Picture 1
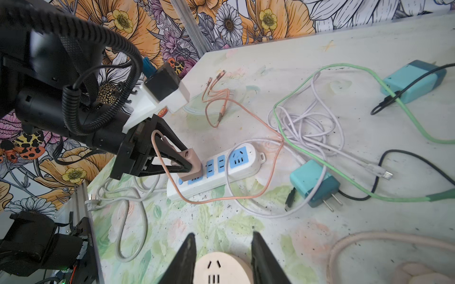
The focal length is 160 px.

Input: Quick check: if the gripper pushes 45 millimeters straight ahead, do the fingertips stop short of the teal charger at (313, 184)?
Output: Yes
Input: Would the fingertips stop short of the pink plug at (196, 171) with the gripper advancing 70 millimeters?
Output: Yes
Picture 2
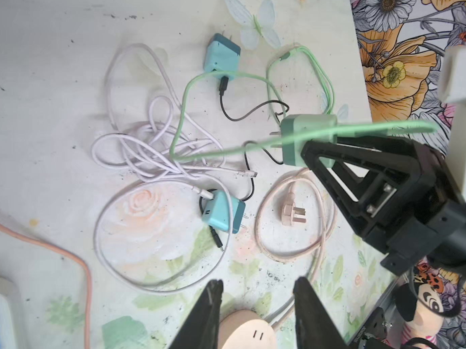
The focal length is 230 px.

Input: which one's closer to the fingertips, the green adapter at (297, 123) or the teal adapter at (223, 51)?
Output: The green adapter
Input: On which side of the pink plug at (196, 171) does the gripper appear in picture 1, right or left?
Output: Right
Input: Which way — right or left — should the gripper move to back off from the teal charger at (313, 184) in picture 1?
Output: Left
